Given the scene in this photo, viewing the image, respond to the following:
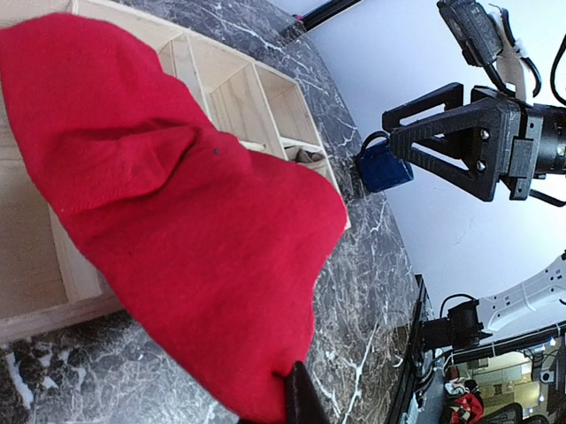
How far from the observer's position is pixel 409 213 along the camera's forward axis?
700mm

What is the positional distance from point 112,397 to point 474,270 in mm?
797

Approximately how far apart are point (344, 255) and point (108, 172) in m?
0.34

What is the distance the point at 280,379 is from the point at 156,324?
0.04 m

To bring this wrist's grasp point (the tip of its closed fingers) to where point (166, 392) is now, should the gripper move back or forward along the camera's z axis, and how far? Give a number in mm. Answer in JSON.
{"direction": "forward", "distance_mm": 52}

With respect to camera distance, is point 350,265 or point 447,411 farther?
point 447,411

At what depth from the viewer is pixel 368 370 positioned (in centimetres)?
33.4

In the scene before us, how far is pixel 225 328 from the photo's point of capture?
0.07 metres

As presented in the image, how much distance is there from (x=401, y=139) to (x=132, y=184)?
6.84 inches

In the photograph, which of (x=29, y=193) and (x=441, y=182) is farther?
(x=441, y=182)

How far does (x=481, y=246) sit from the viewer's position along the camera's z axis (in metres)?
0.63

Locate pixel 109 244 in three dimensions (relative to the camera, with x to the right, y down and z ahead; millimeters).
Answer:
(-43, 8, 70)

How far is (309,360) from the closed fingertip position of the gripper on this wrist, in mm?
184

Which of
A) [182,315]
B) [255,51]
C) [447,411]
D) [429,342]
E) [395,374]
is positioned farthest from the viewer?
[447,411]

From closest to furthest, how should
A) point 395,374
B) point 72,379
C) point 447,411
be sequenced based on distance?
point 72,379
point 395,374
point 447,411

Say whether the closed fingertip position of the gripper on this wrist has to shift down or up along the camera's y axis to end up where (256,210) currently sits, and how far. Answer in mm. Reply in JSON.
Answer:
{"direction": "up", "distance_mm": 53}

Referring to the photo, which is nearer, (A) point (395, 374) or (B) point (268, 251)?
(B) point (268, 251)

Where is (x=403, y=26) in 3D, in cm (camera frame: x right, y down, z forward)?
(31.0, -45.1, 59.4)

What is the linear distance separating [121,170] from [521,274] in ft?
2.82

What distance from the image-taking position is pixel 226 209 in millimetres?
85

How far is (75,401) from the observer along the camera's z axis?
0.10 meters

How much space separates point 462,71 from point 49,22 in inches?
29.62

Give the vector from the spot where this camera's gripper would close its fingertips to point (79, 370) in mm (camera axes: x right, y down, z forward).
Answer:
(-95, 23, 20)

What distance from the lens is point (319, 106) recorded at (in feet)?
1.61

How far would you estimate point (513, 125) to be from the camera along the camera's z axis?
0.14 metres

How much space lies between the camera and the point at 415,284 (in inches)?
25.33

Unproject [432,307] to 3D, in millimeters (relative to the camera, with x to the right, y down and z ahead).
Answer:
(426, 256, 721)
